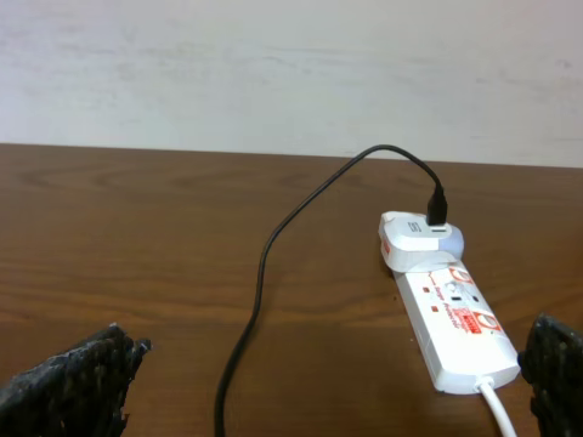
Of the spot at (x=4, y=238) and the spot at (x=351, y=351), the one farther from the camera is the spot at (x=4, y=238).
Measured point to point, the spot at (x=402, y=341) and the spot at (x=553, y=240) are 267 millimetres apart.
Between the spot at (x=130, y=312) and the spot at (x=44, y=69), the greater distance from the camera belongs to the spot at (x=44, y=69).
From the viewpoint of this photo, the spot at (x=553, y=240) is 446 millimetres away.
Comparing how far the spot at (x=40, y=162) and the spot at (x=402, y=341) are from the camera, the farther is the spot at (x=40, y=162).
From the spot at (x=40, y=162) to the spot at (x=351, y=351) it is 514 millimetres.
